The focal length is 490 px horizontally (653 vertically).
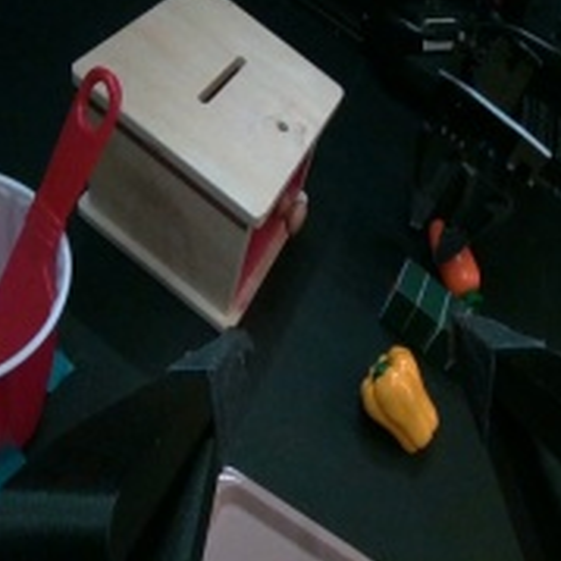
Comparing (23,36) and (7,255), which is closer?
(7,255)

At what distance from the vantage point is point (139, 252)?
0.404m

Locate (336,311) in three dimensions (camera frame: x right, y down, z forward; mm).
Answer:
(52, 22, 452)

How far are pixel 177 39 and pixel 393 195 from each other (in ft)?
0.912

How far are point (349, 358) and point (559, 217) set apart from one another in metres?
0.399

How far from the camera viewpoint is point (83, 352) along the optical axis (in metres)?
0.368

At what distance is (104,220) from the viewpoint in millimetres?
405

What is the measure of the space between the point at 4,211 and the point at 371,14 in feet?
1.783

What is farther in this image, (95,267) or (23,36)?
(23,36)

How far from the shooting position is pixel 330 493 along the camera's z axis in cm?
37.1

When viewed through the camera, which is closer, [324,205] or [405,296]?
[405,296]

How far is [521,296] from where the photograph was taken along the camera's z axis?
54.2 cm

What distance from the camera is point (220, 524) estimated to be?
0.336 m

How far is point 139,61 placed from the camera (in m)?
0.349

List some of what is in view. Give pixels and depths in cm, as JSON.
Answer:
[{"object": "wooden box", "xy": [205, 139], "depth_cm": 33.3}]

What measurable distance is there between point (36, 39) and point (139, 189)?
0.749 ft

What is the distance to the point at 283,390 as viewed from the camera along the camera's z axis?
0.400m

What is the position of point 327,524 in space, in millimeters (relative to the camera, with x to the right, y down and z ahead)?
(35, 134, 360)
